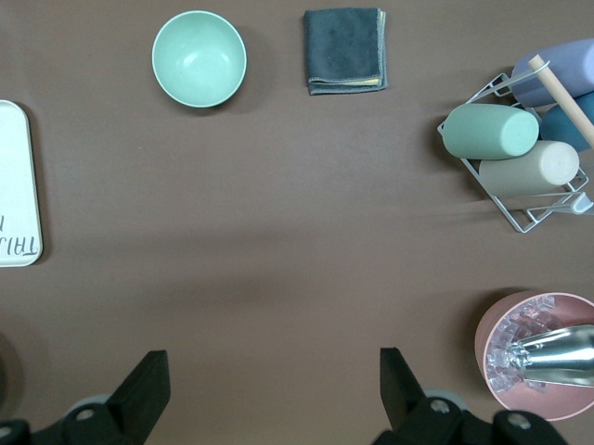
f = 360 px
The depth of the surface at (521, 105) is 565 millimeters.
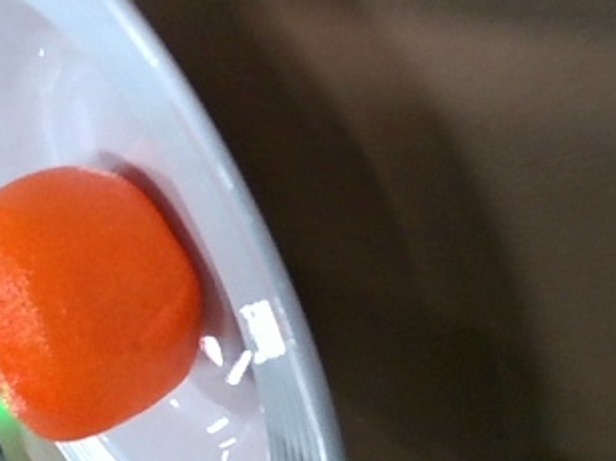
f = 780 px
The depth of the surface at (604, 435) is 137 millimeters.
